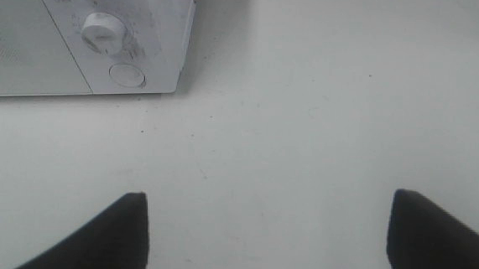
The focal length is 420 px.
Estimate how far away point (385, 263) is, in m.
0.35
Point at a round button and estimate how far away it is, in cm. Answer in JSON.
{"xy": [127, 75], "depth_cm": 44.4}
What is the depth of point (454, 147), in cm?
42.4
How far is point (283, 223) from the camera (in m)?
0.38
